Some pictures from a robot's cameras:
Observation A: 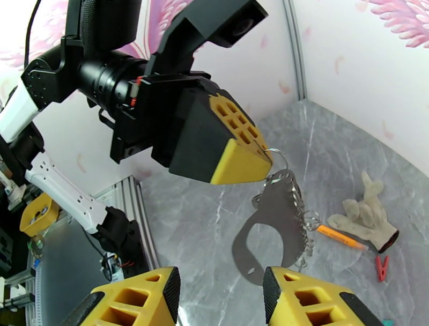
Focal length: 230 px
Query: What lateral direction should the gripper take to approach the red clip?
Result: Right
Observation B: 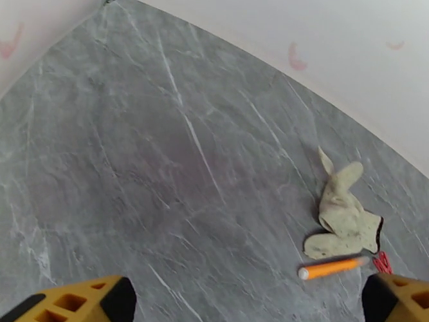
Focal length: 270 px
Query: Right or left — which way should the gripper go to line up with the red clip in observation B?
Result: Right
